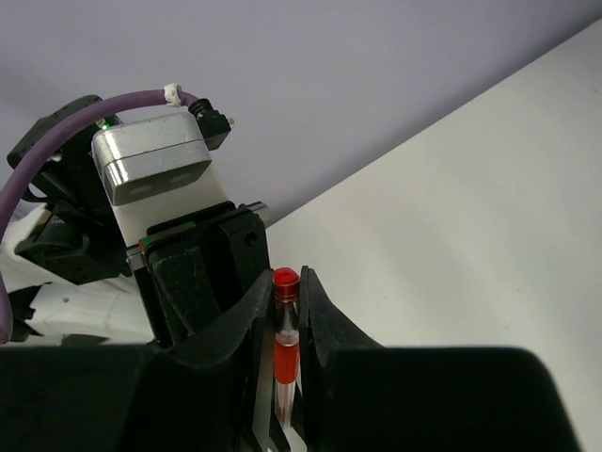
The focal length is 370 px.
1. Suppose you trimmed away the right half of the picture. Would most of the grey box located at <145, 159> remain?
Yes.
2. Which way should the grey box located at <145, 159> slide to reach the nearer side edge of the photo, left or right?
Left.
